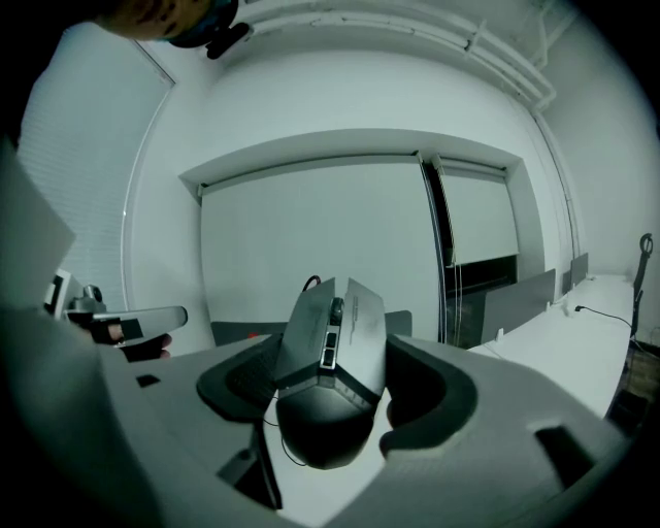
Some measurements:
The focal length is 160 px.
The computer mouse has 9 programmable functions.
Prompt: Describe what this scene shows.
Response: A gripper with dark pads holds a computer mouse up close to the camera in a pale room. Behind it is a wide window covered by blinds, with pipes running near the ceiling. A long desk with low dividers and a cable on it stretches along the right side.

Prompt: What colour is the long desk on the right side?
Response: White.

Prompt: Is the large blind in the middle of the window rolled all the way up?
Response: No, it is pulled down.

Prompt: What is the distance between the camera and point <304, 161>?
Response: roughly 0.699 m

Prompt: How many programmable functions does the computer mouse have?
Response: 9 programmable functions.

